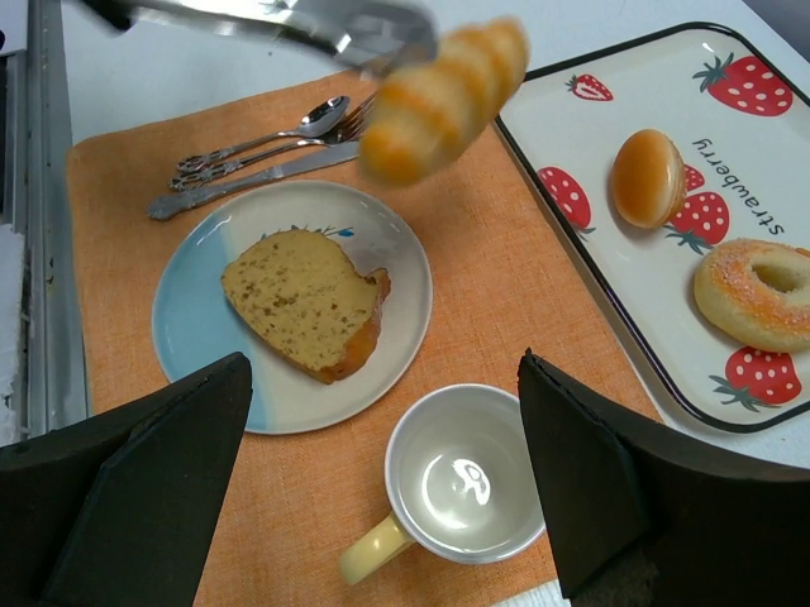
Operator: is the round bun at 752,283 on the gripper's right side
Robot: Yep.
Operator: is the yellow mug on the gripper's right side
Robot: Yep.
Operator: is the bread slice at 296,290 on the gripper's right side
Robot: Nope.
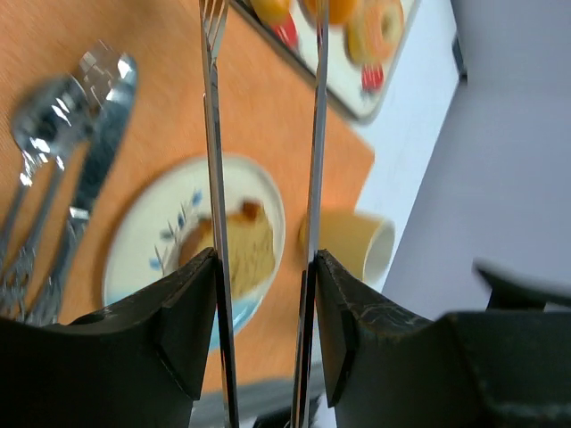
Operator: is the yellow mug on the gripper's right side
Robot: Yep.
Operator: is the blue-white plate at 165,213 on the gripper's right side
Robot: Nope.
